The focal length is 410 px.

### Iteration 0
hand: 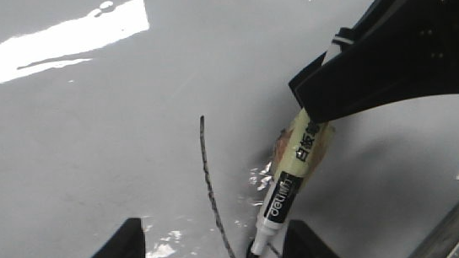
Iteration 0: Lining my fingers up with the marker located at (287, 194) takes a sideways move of 4.0 cm to the right.

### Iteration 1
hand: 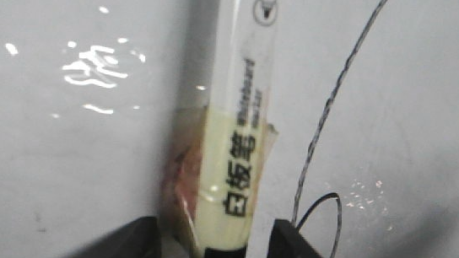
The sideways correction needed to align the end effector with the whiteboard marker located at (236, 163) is 0.6 cm to the right.
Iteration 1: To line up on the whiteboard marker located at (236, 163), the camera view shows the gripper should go up.
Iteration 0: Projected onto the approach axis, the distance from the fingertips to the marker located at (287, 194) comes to 9.8 cm.
